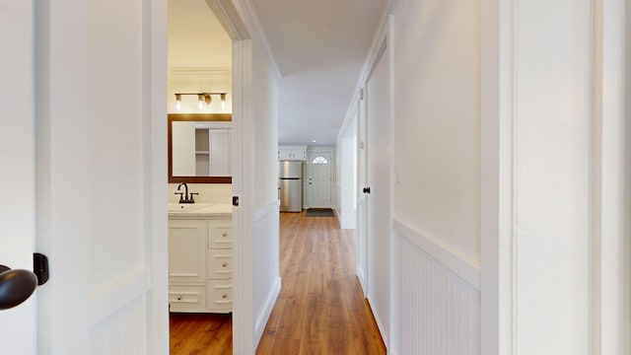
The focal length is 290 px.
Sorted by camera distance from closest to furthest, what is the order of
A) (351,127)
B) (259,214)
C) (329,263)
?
(259,214), (329,263), (351,127)

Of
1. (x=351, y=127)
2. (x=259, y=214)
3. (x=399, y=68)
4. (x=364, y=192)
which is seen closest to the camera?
(x=399, y=68)

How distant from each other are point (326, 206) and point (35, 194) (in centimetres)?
977

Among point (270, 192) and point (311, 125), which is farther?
point (311, 125)

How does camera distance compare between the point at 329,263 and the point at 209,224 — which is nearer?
the point at 209,224

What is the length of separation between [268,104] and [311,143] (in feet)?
22.1

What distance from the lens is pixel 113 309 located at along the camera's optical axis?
0.62 metres

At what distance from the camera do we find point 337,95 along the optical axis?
11.9 feet

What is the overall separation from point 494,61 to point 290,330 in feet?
7.04

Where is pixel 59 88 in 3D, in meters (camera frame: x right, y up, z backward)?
(-0.43, 0.15, -0.48)

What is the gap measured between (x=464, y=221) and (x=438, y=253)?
211 mm

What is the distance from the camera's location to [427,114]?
1.19 metres

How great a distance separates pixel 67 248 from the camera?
50 cm

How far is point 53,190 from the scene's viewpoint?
0.48 metres

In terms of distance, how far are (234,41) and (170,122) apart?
150 cm

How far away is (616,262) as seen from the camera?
681 millimetres

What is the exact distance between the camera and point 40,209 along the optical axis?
1.51 feet

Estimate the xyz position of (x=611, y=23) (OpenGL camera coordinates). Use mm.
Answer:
(704, 367, -681)

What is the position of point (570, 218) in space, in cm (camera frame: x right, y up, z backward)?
(63, -10, -70)

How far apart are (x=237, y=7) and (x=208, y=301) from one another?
2.12 m

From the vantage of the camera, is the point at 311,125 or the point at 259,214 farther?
the point at 311,125

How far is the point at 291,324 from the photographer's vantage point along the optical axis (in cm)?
224

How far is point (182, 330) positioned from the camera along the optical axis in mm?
2143
